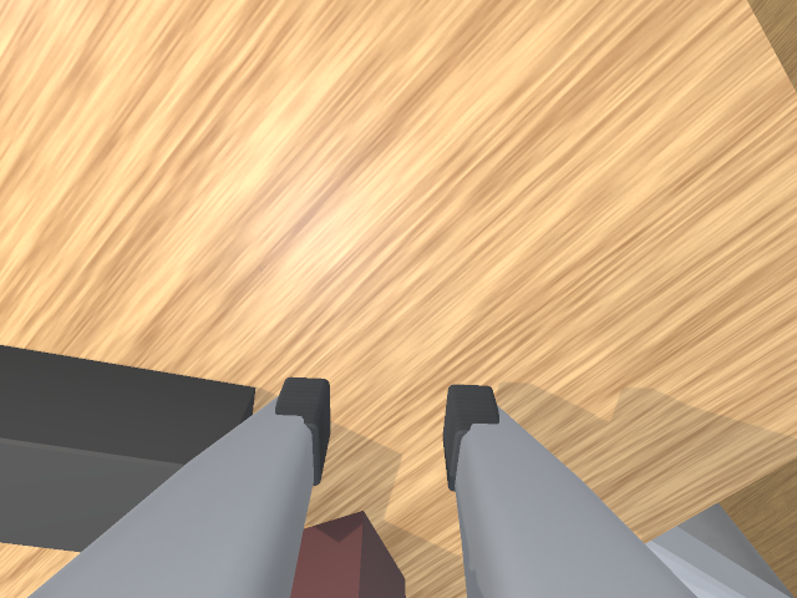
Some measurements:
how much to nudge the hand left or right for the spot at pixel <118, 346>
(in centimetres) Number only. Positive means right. -8.6
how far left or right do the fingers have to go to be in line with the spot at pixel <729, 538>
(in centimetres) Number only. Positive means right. 24.7
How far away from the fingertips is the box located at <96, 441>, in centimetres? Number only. 7.7
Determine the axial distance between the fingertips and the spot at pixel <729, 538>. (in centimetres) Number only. 14.5
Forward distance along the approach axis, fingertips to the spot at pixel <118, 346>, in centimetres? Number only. 3.9
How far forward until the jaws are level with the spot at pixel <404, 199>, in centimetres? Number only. 4.3
